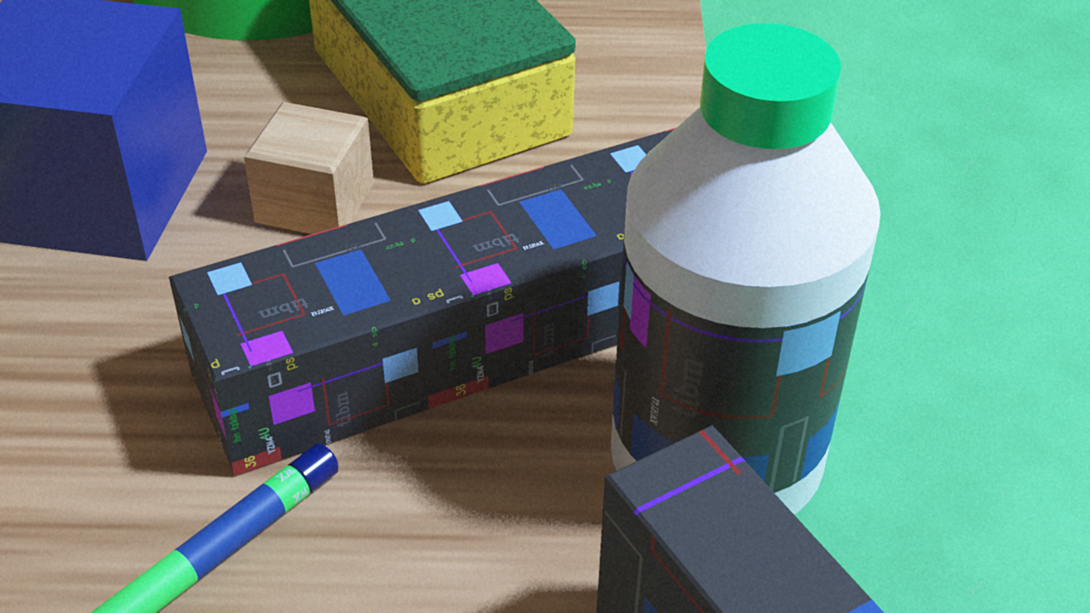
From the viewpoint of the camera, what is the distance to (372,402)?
40.9 cm

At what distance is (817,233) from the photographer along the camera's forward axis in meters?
0.33

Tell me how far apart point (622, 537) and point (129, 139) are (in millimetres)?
210

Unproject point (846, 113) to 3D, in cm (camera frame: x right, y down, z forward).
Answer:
(11.0, -7.0, 53.2)

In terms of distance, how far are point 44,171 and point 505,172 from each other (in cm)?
15.0

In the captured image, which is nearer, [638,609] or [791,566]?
[791,566]

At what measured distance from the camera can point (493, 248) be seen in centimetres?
41.4

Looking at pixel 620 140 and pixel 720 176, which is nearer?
pixel 720 176

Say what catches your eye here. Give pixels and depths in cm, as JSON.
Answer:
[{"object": "bottle", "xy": [745, 265], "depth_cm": 32.7}]

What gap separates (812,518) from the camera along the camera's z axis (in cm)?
39.8

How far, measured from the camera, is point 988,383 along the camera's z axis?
1.428ft

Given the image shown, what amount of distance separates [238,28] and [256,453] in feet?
0.70

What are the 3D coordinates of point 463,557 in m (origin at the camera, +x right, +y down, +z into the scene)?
(-0.022, 0.066, 0.385)

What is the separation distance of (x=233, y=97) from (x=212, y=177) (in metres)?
0.05

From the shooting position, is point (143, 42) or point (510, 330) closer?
point (510, 330)

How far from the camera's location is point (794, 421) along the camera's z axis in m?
0.36

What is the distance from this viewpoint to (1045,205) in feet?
1.62

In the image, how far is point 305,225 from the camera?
1.552ft
